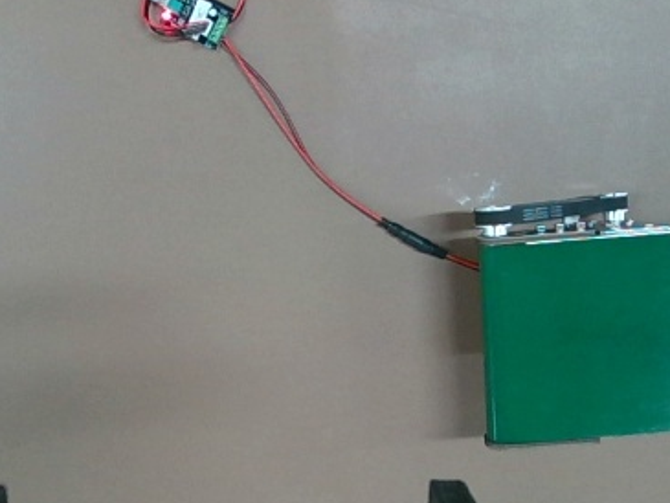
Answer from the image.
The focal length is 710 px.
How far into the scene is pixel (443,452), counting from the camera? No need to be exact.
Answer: Pixel (443,452) sits about 61 cm away.
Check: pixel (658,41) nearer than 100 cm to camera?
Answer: Yes.
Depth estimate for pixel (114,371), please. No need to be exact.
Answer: Pixel (114,371) sits about 58 cm away.
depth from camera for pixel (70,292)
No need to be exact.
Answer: About 57 cm from the camera.
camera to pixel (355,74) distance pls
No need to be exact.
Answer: About 56 cm.
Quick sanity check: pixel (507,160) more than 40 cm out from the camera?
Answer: Yes.
